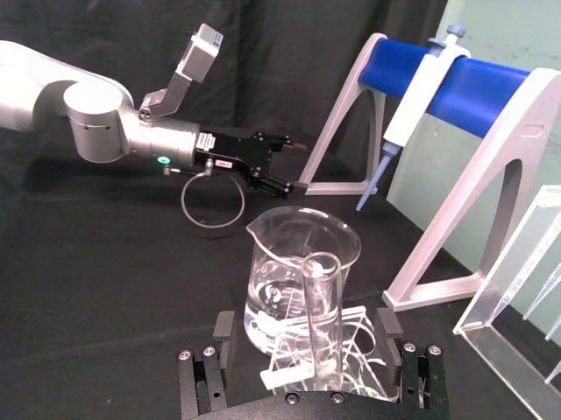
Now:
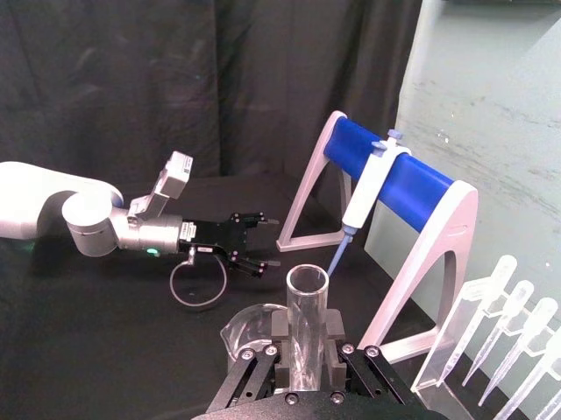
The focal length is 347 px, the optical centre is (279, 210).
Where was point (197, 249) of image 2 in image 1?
[215, 163]
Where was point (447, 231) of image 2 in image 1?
[520, 130]
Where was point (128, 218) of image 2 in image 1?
[140, 113]
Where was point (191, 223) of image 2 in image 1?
[210, 134]
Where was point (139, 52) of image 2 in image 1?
out of view
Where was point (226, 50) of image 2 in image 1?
out of view
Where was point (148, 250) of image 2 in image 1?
[159, 159]
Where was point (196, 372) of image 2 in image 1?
[208, 293]
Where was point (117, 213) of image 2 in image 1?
[127, 110]
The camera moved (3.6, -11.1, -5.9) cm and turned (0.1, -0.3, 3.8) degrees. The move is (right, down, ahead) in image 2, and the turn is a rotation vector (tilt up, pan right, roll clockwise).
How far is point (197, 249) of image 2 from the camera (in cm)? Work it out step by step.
Match in image 1: (215, 163)
Lens distortion: small
With the camera's turn undone = (215, 163) rotated by (-0.1, 0.3, -3.8) degrees = (214, 168)
Disparity in y = 168 − 249 = -81 px
Pixels from centre = 168 − 210 = -42 px
Depth = (focal length × move down − pixels from centre × move ahead) ÷ disparity = (347 × (-11.1) − (-42) × (-5.9)) ÷ (-81) = (-3851.7 − 247.8) ÷ (-81) = -4099.5 ÷ (-81) = 50.6 cm
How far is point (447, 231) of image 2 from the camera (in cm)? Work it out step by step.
Match in image 1: (520, 130)
Lens distortion: small
With the camera's turn undone = (520, 130) rotated by (-0.1, 0.3, -3.8) degrees = (517, 114)
Disparity in y = 114 − 231 = -117 px
Pixels from centre = 114 − 210 = -96 px
Depth = (focal length × move down − pixels from centre × move ahead) ÷ disparity = (347 × (-11.1) − (-96) × (-5.9)) ÷ (-117) = (-3851.7 − 566.4) ÷ (-117) = -4418.1 ÷ (-117) = 37.8 cm
